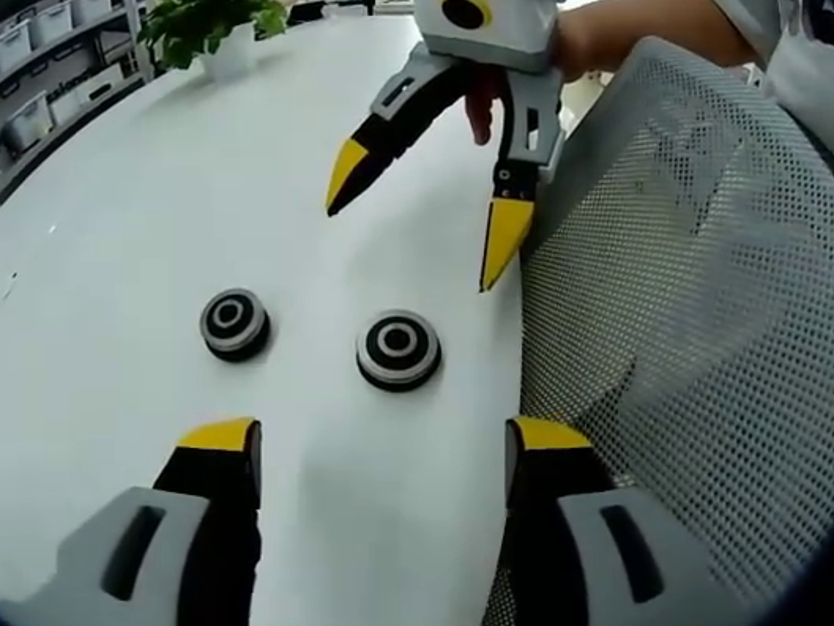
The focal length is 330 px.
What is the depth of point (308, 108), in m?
0.420
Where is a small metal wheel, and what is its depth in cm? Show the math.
Position in the image: (398, 350)
Opposite edges: (368, 381), (427, 322)
Apparent size = sqrt((427 - 368)^2 + (381 - 322)^2) = 83 px
True size: about 4.4 cm
Distance = focal length * true size / apparent size = 330 * 4.4 / 83 = 17.5 cm
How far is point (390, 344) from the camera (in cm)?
16.7
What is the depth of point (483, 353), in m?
0.181
